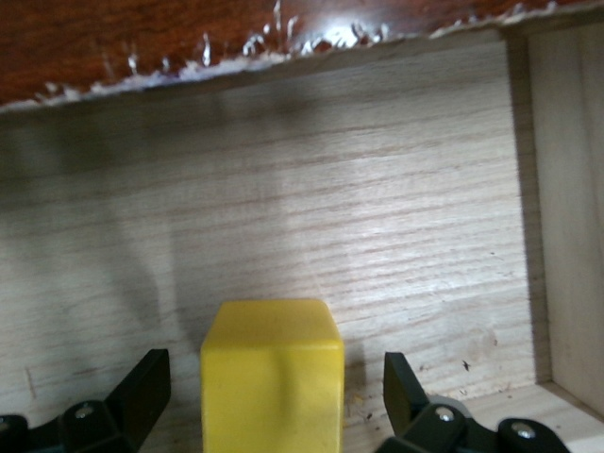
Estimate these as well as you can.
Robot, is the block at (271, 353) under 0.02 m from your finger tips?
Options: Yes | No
No
